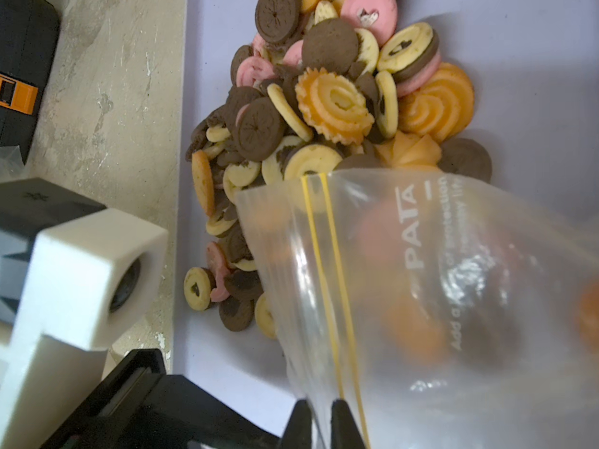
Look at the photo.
Q: Along the direction of approach, how far does the tray at (522, 11) lie ahead of the tips?
A: The remaining forward travel before the fingers are even with the tray at (522, 11) is 119 mm.
Q: For the next grasp on the tray at (522, 11), shift left or shift right?
A: The lateral correction needed for the tray at (522, 11) is to the right.
Q: What vertical correction in the tool frame aligns the tool tip with the tray at (522, 11)?
A: According to the wrist camera, the tray at (522, 11) sits relative to the claw's center line at 108 mm up.
